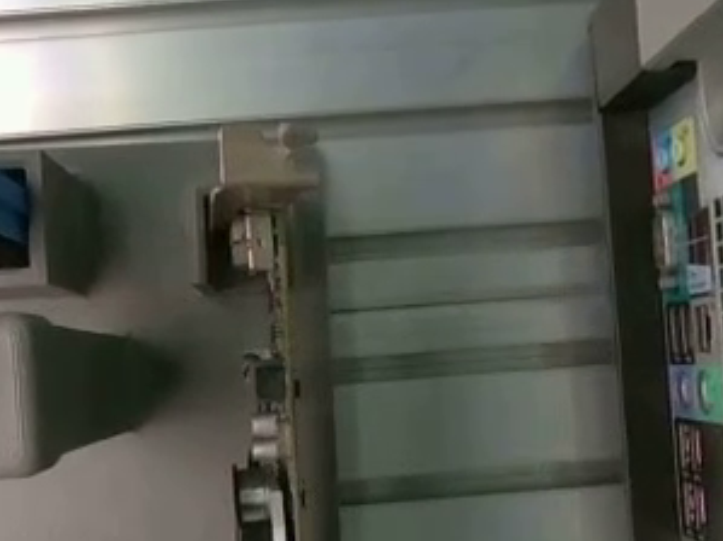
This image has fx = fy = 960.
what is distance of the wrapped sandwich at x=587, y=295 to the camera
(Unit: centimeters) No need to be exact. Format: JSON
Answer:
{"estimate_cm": null}
